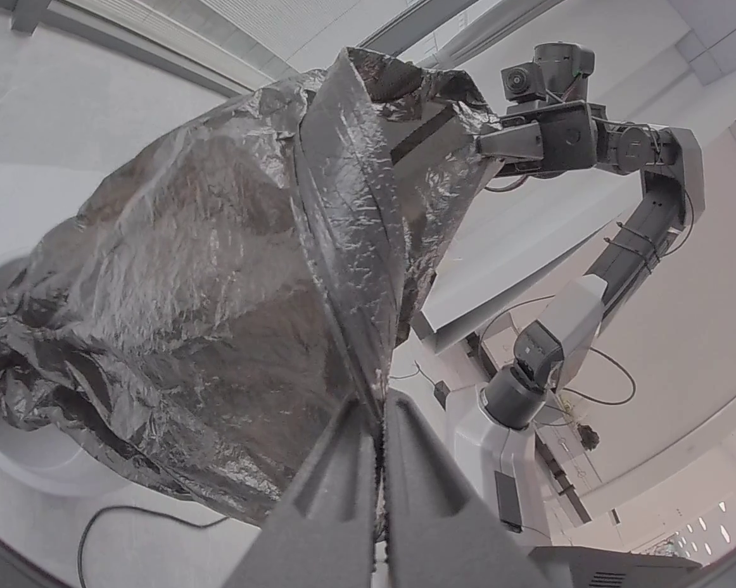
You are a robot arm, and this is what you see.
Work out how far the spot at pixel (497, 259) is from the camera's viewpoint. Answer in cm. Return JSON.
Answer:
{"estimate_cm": 159.0}
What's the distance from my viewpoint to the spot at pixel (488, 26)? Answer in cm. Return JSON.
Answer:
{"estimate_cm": 147.3}
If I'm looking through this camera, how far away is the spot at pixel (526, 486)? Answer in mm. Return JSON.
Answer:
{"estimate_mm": 388}
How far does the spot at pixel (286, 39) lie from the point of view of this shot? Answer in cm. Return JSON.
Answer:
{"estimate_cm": 112.3}
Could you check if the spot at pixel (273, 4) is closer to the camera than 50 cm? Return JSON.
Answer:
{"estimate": false}
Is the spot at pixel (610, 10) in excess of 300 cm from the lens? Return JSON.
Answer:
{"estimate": false}
